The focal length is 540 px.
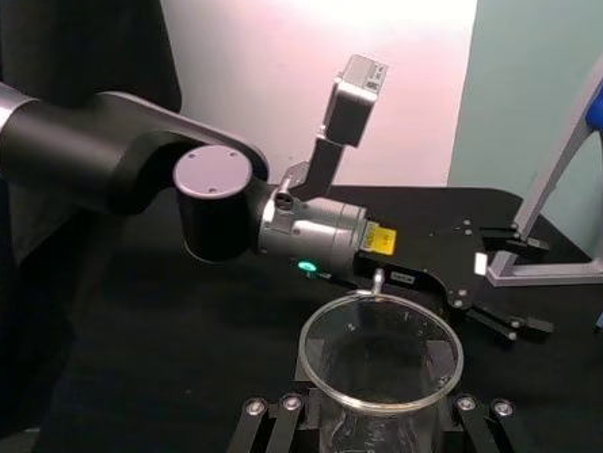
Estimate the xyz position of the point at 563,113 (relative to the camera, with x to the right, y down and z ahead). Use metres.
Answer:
(0.379, -0.164, 0.733)

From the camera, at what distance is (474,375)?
1.549 feet

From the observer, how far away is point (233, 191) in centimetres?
39.1

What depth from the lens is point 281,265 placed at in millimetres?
622

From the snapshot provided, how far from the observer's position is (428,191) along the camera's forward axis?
0.83 meters

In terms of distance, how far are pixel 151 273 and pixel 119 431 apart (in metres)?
0.21

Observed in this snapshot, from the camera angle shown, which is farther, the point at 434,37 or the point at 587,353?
the point at 434,37

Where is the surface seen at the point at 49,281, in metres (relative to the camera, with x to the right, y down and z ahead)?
(-0.391, 0.084, 0.873)

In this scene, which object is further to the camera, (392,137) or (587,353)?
(392,137)

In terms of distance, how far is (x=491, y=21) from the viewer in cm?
93.8

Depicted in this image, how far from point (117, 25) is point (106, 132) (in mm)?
400

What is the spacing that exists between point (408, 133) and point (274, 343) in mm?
728

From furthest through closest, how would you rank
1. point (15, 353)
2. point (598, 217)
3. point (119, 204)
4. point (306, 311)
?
point (15, 353)
point (598, 217)
point (306, 311)
point (119, 204)

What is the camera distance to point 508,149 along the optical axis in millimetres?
894

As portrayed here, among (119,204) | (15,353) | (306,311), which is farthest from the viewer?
(15,353)

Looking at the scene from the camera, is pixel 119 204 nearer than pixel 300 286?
Yes

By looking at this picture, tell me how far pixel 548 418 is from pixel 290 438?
372mm

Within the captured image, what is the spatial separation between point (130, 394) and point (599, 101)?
50.6 cm

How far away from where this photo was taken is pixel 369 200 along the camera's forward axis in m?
0.78

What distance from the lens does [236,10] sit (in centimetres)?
97.3

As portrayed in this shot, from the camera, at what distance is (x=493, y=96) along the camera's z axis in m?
0.94

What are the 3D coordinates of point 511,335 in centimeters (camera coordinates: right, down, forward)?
(14.5, 7.5, 36.1)

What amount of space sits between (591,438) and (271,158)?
0.83 m
